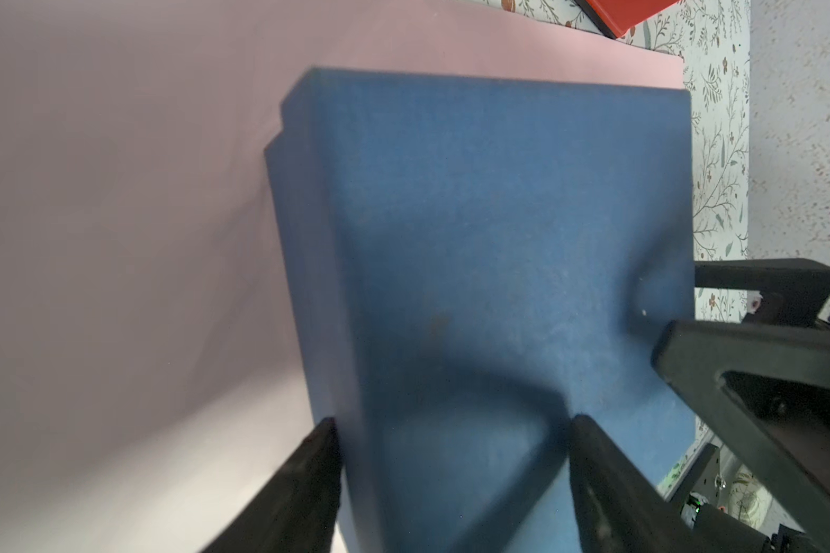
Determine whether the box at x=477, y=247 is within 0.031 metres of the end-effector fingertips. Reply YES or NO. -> NO
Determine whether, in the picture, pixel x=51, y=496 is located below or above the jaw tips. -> below
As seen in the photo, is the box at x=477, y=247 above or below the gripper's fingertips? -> above
